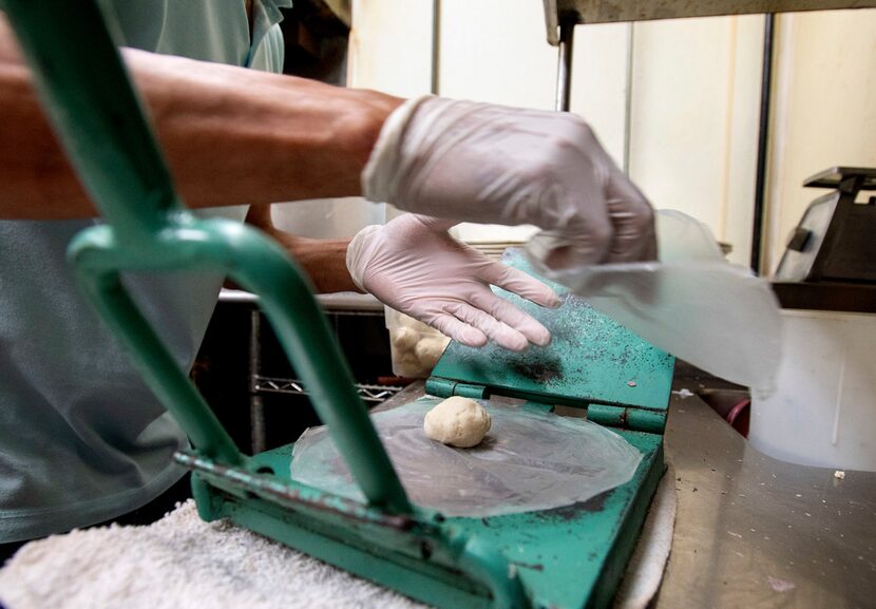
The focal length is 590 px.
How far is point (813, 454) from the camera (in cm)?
49.2
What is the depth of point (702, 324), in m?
0.343
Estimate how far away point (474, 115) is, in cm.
30.7
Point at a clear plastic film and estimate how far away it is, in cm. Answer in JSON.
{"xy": [488, 467], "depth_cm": 35.8}
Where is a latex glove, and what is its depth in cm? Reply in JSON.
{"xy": [512, 177], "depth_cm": 30.3}
